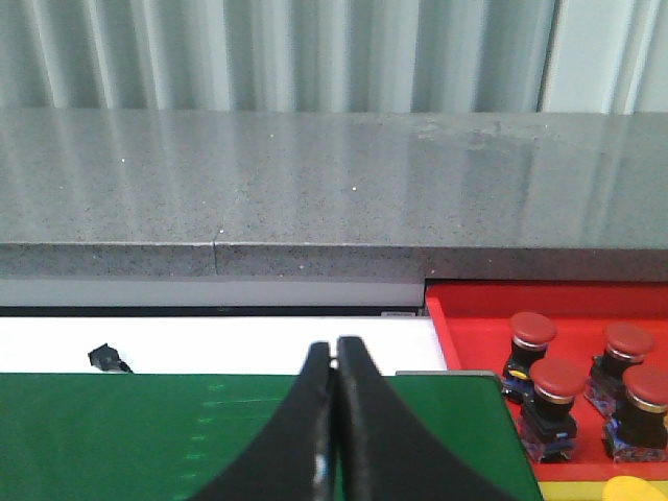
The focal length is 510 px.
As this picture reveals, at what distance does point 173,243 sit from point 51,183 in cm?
25.9

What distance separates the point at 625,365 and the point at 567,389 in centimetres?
8.6

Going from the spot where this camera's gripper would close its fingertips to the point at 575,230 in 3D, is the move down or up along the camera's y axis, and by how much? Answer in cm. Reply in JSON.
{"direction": "up", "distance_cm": 4.1}

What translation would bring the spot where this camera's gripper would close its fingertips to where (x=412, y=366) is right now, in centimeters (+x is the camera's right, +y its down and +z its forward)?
(7.7, 9.3, 38.4)

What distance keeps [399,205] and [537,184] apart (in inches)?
7.81

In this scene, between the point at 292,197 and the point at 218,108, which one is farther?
the point at 218,108

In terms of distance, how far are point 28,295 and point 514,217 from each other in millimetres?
544

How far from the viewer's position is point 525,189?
0.652 meters

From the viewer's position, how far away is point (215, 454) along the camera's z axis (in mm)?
321

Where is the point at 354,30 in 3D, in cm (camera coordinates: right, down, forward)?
(4.2, -36.8, 91.6)

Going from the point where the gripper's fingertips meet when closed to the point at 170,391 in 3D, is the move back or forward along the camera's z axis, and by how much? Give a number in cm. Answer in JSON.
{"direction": "forward", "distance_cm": 25.2}

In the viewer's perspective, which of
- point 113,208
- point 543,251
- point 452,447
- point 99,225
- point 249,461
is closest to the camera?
point 249,461

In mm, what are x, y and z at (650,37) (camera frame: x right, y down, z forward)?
(566, -356, 916)

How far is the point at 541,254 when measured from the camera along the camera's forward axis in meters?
0.521

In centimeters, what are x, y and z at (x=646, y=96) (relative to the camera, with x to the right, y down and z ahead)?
(59.0, -26.5, 97.0)

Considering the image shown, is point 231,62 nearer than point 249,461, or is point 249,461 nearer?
point 249,461

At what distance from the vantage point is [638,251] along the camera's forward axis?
516 millimetres

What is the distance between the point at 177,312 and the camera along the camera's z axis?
0.577 meters

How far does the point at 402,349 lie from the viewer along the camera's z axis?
0.525 meters

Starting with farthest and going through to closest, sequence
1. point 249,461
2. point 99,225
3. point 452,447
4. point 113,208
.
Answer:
point 113,208, point 99,225, point 452,447, point 249,461

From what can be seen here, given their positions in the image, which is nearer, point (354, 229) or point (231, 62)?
point (354, 229)

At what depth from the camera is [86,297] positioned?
22.48 inches

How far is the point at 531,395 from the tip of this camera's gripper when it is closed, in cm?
34.1

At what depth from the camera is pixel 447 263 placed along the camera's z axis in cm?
53.0

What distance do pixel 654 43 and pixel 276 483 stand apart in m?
1.107

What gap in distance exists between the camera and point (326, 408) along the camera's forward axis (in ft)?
0.274
